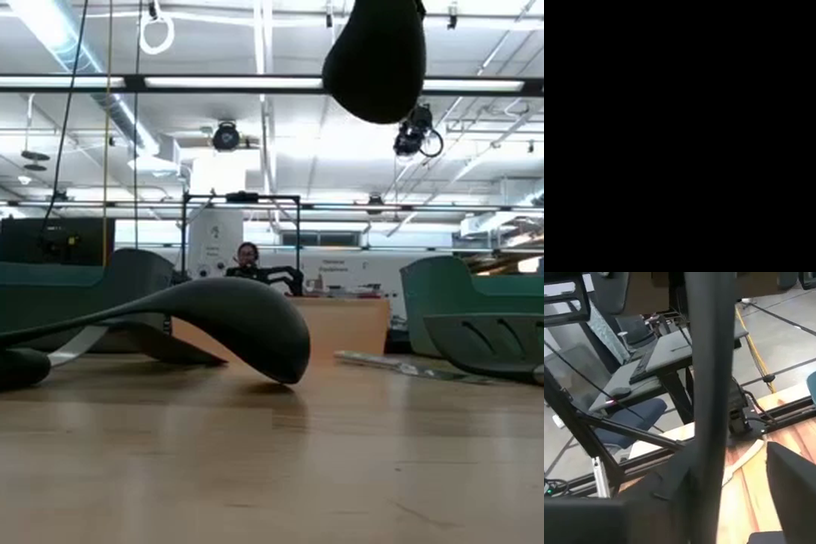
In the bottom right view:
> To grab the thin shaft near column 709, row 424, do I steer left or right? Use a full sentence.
To bring the tool in line with the thin shaft near column 709, row 424, nudge it left.
